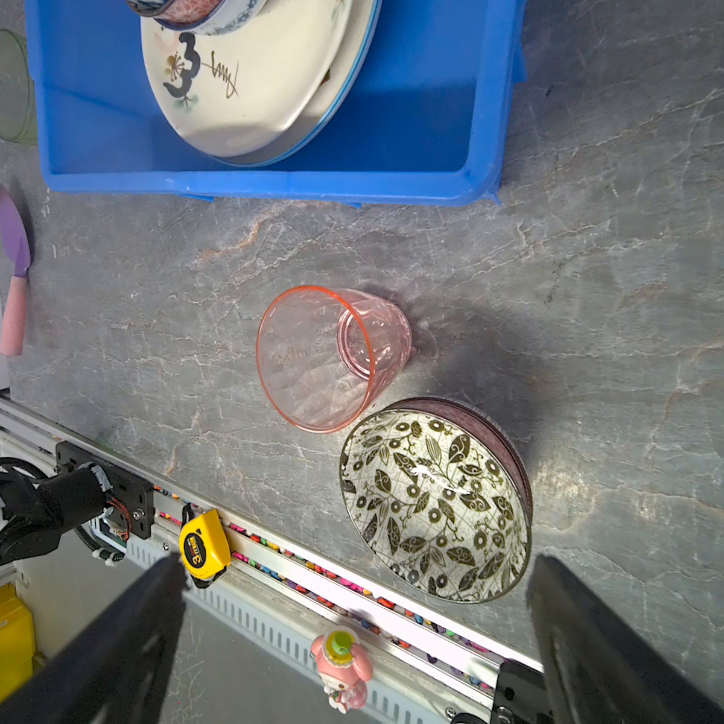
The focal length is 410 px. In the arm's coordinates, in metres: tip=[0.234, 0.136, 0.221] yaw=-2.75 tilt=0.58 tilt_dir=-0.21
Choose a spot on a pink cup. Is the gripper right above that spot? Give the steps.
Pink cup: pixel (329, 358)
Spot straight below the gripper: (497, 381)
Error right in the image ≈ -0.128 m
Error up in the image ≈ 0.007 m
Image right, in the arm's axes = (cos(yaw), sin(yaw)) = (cos(-2.75), sin(-2.75)) = (-0.924, -0.382)
Image up, in the arm's axes = (-sin(yaw), cos(yaw)) = (0.382, -0.924)
Move = error right × image right + error up × image up = -0.128 × (-0.924, -0.382) + 0.007 × (0.382, -0.924) = (0.121, 0.042) m
New position = tip + move = (0.234, 0.136) + (0.121, 0.042) = (0.355, 0.178) m
Distance to move = √(0.121² + 0.042²) = 0.128 m
Lined up (within 0.02 m)? 0.128 ≥ 0.02, so no
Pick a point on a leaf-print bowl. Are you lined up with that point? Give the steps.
Leaf-print bowl: pixel (434, 501)
Spot straight below the gripper: (497, 381)
Error right in the image ≈ -0.033 m
Error up in the image ≈ -0.078 m
Image right, in the arm's axes = (cos(yaw), sin(yaw)) = (cos(-2.75), sin(-2.75)) = (-0.924, -0.382)
Image up, in the arm's axes = (-sin(yaw), cos(yaw)) = (0.382, -0.924)
Move = error right × image right + error up × image up = -0.033 × (-0.924, -0.382) + (-0.078) × (0.382, -0.924) = (0.001, 0.085) m
New position = tip + move = (0.234, 0.136) + (0.001, 0.085) = (0.235, 0.221) m
Distance to move = √(0.001² + 0.085²) = 0.085 m
Lined up (within 0.02 m)? 0.085 ≥ 0.02, so no
